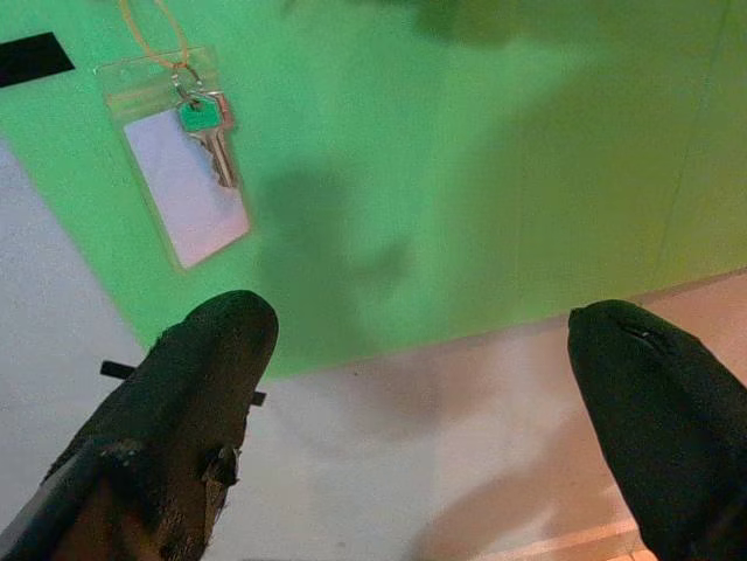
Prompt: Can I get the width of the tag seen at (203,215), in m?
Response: 0.034

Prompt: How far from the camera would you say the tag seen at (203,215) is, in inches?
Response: 9.9

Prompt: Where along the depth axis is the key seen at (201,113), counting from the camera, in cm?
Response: 23.0

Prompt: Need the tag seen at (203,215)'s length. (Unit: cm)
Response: 7.6

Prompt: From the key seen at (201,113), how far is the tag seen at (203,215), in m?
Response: 0.052

